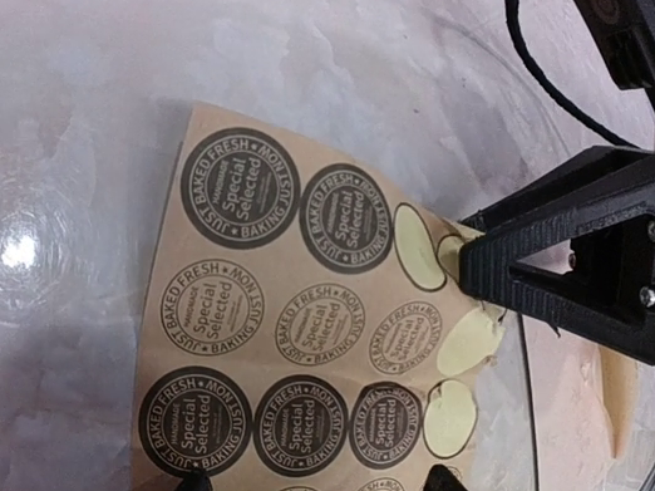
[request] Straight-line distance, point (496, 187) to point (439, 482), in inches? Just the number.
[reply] 5.5
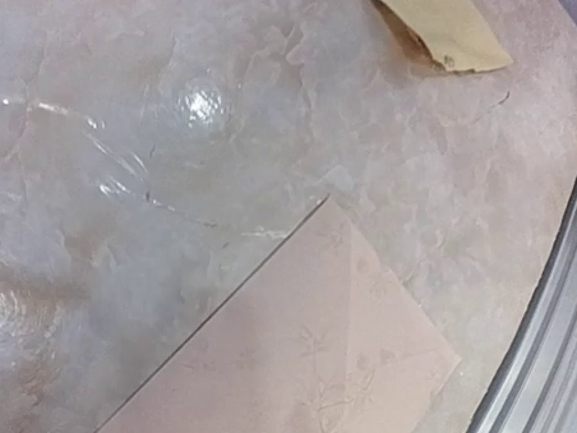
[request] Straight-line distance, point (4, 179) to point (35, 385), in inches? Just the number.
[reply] 3.1
